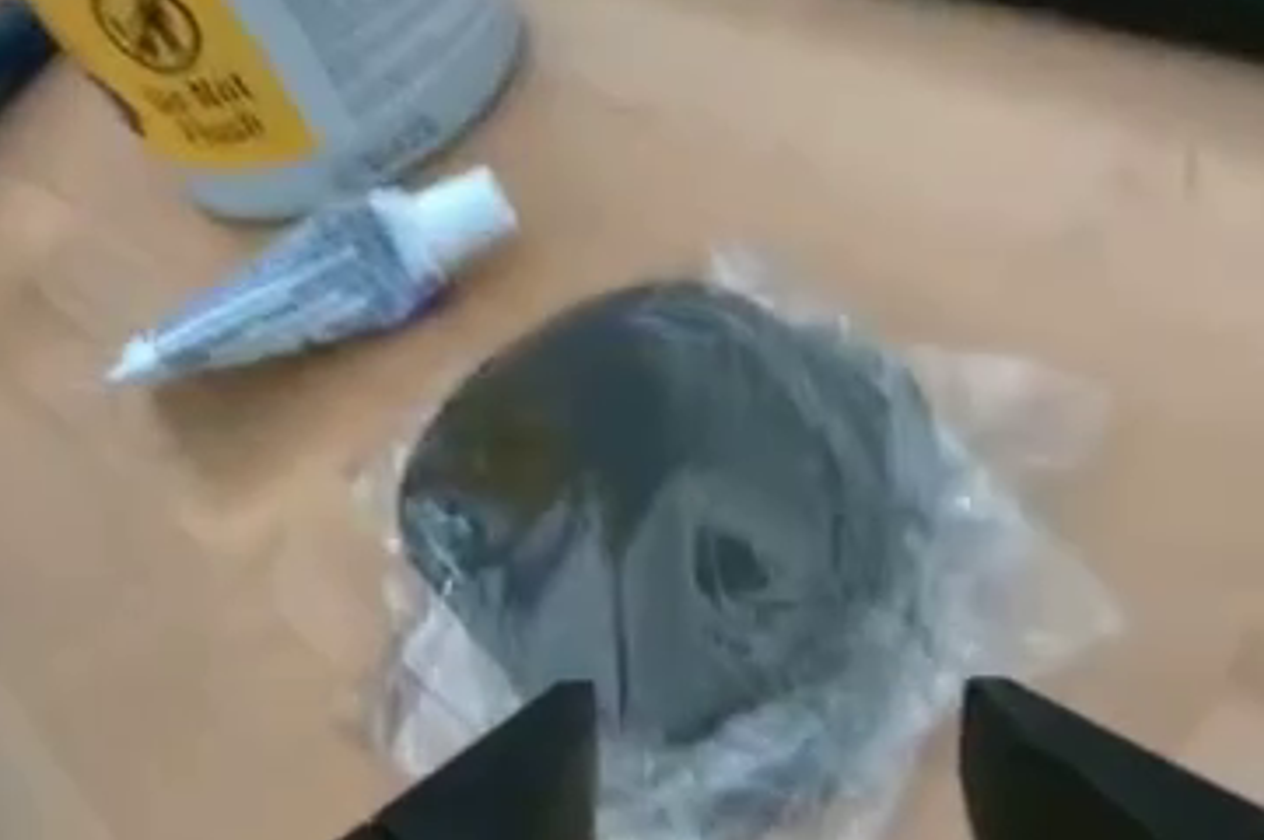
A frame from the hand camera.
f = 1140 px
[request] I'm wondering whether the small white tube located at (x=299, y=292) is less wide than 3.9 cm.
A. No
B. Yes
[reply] B. Yes
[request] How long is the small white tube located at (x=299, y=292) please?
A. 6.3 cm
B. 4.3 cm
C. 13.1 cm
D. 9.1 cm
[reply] D. 9.1 cm
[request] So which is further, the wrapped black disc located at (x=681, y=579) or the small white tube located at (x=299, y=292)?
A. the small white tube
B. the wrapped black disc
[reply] A. the small white tube
